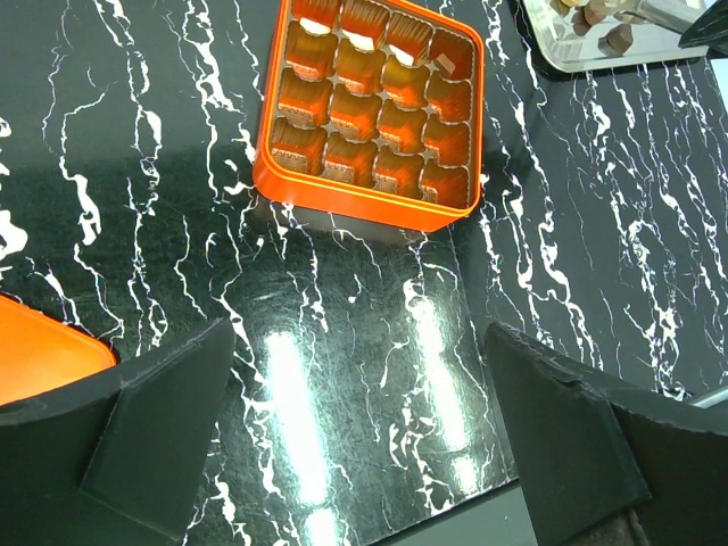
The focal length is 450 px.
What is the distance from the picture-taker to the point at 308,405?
0.35 m

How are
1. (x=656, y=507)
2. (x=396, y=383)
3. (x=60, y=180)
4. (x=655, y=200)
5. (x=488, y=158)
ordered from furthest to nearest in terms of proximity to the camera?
1. (x=655, y=200)
2. (x=488, y=158)
3. (x=396, y=383)
4. (x=60, y=180)
5. (x=656, y=507)

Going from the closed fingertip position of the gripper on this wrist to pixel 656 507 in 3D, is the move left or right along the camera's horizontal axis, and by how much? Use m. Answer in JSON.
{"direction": "right", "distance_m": 0.047}

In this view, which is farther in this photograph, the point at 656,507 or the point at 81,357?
the point at 81,357

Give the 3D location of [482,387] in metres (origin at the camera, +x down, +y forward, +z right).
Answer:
(0.103, 0.414, 0.109)

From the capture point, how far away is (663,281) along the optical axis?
1.730 feet

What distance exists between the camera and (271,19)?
0.40 m

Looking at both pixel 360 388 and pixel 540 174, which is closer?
pixel 360 388

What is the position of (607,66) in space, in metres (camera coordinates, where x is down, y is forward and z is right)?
(-0.259, 0.540, 0.298)

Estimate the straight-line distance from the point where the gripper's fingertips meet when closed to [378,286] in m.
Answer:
0.24

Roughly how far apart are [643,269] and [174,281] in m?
0.51

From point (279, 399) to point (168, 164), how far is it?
0.666 ft

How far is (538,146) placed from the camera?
0.49 m

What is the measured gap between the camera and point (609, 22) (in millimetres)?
564

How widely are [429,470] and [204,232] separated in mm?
274

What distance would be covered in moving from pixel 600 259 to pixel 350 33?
0.35 metres

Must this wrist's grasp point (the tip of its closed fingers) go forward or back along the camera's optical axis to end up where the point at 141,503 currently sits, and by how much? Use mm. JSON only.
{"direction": "back", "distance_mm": 62}

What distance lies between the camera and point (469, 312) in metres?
0.42

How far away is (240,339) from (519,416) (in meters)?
0.26

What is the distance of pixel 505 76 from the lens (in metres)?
0.49

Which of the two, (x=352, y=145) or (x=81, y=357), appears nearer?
(x=81, y=357)

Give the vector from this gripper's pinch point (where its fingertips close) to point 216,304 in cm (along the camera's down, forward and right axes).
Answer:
(0.2, 19.1, -11.3)

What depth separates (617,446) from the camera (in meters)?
0.08

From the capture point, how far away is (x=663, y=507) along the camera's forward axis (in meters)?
0.07

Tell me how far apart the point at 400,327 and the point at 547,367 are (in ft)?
0.95

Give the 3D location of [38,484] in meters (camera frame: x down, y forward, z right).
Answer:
(0.028, 0.059, -0.044)

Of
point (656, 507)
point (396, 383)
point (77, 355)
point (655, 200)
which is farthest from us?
point (655, 200)
